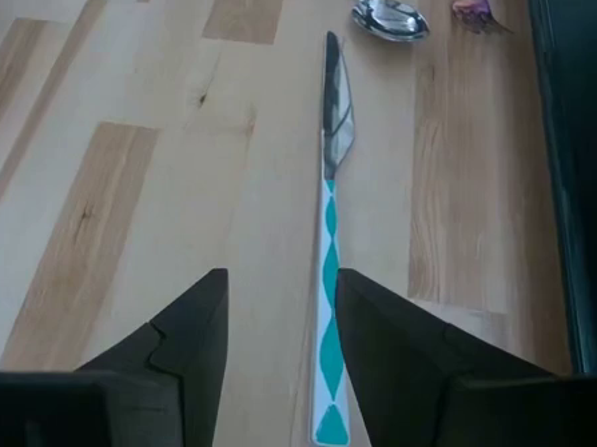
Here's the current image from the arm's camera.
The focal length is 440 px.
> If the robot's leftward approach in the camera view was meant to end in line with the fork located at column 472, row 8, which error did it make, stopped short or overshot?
overshot
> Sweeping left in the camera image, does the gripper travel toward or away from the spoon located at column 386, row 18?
away from
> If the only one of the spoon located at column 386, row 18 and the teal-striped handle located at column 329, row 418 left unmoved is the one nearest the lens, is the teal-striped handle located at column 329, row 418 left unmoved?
yes
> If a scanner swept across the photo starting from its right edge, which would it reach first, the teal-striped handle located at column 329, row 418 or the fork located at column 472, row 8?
the fork
